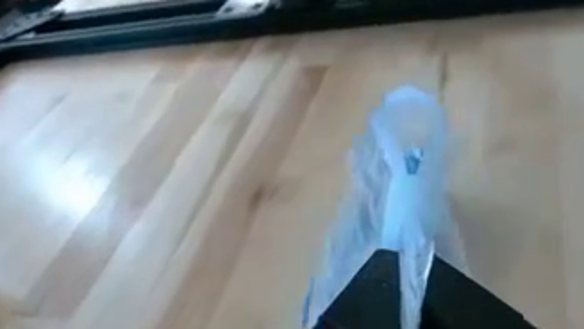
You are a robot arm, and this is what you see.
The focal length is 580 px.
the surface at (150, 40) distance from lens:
24.3 in
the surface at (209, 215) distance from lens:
14.9 in
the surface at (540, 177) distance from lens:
12.6 in
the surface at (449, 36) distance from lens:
18.6 in
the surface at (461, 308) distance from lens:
3.0 in
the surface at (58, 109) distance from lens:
22.2 in
